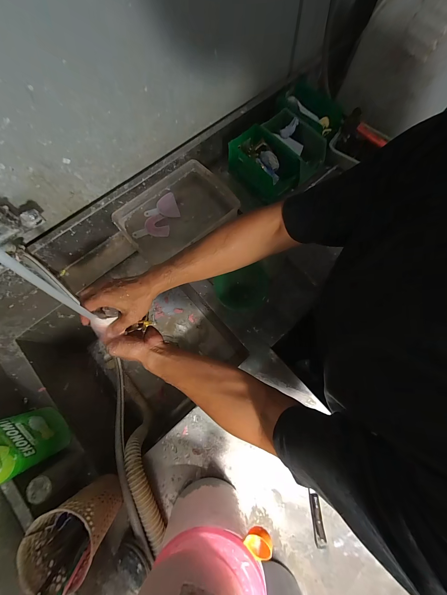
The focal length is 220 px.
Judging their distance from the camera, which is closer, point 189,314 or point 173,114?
point 173,114

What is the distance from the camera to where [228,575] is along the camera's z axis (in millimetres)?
295

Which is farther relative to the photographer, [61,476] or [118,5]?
[61,476]

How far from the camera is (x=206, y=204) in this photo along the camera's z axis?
610 millimetres

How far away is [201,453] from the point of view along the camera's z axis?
0.480 meters

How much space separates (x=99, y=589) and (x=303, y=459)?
434 mm

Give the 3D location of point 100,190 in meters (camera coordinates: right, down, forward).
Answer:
(-0.291, -0.254, 0.534)

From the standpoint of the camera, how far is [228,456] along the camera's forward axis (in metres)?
0.476

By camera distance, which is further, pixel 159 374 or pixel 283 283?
pixel 283 283

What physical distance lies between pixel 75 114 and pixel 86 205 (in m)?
0.188

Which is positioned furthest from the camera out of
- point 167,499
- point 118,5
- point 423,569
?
point 167,499

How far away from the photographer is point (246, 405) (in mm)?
334

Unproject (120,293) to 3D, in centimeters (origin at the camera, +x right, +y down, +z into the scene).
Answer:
(-17.8, -0.8, 38.9)

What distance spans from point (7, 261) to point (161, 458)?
448mm

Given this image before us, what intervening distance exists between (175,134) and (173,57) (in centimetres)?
13.6

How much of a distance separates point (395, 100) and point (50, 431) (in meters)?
1.094

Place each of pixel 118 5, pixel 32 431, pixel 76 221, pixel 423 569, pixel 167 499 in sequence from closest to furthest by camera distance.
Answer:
pixel 423 569 < pixel 118 5 < pixel 32 431 < pixel 167 499 < pixel 76 221

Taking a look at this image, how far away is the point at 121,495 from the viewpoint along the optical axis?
42.7 cm

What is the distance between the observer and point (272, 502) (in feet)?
1.511

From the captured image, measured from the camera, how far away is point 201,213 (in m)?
0.613

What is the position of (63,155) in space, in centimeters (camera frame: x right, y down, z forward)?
(-30.5, -27.1, 42.9)

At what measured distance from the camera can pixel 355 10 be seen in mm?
617

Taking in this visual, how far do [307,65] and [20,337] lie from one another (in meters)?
1.026
